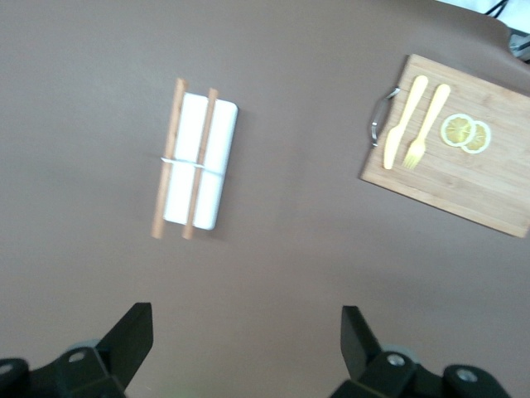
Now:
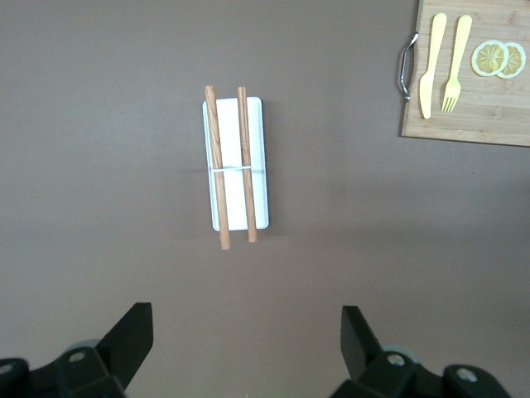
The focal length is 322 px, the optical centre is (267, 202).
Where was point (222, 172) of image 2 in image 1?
[171, 163]
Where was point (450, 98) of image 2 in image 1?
[413, 156]
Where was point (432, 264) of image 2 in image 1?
[358, 308]
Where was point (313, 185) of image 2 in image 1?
[265, 201]
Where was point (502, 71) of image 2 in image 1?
[466, 145]
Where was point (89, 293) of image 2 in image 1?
[21, 245]
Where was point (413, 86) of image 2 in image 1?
[382, 135]
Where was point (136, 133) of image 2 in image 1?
[110, 104]
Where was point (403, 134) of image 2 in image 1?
[362, 177]
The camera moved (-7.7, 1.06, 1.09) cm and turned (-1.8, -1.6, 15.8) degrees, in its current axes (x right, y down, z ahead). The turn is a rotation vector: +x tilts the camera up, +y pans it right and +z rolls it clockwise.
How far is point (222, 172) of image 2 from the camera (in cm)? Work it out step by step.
Match in image 1: (171, 163)
Lens distortion: small
Corrected for the turn = (171, 163) rotated by (1.8, 1.6, -15.8) degrees = (172, 179)
Parallax in x = 172 - 222 = -50 px
Pixels from centre = 172 - 267 = -95 px
Depth = (focal length × move right - pixels from centre × move ahead) / parallax = (322 × (-7.7) - (-95) × 1.09) / (-50) = (-2479.4 - (-103.55)) / (-50) = -2375.85 / (-50) = 47.5 cm
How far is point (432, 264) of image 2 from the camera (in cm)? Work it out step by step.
Match in image 1: (358, 308)
Lens distortion: small
Corrected for the turn = (358, 308) rotated by (1.8, 1.6, -15.8) degrees = (391, 268)
Parallax in x = 391 - 432 = -41 px
Pixels from centre = 391 - 267 = 124 px
Depth = (focal length × move right - pixels from centre × move ahead) / parallax = (322 × (-7.7) - 124 × 1.09) / (-41) = (-2479.4 - 135.16) / (-41) = -2614.56 / (-41) = 63.8 cm
